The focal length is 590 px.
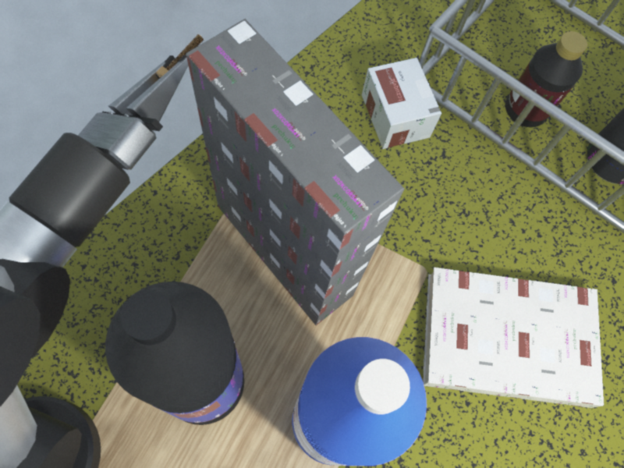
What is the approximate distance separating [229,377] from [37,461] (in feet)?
0.54

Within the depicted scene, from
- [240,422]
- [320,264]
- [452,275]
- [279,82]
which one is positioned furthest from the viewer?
[452,275]

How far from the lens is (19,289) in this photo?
1.452 feet

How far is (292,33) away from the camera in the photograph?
5.572ft

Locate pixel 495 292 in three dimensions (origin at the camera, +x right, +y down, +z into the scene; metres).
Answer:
(0.207, 0.066, 0.670)

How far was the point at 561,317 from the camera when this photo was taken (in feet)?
2.18

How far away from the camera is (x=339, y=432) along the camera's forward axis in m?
0.39

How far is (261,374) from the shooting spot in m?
0.65

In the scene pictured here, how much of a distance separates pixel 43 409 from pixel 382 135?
48.9 cm

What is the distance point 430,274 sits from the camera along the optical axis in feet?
2.30

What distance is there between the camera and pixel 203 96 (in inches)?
18.79

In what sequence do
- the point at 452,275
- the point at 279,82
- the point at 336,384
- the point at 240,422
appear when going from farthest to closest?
1. the point at 452,275
2. the point at 240,422
3. the point at 279,82
4. the point at 336,384

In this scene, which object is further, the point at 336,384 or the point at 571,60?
the point at 571,60

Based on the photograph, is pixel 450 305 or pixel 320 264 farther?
pixel 450 305

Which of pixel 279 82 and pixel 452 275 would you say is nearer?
pixel 279 82

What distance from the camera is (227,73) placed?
0.44 meters

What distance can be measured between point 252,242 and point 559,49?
1.357 ft

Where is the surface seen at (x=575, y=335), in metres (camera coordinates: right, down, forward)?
(0.292, 0.113, 0.658)

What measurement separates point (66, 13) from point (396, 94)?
132.1 centimetres

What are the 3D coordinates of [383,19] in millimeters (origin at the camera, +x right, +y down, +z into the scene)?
(100, -302, 835)

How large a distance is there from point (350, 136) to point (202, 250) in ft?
1.05

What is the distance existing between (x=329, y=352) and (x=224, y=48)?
0.786ft

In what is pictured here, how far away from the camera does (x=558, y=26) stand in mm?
850
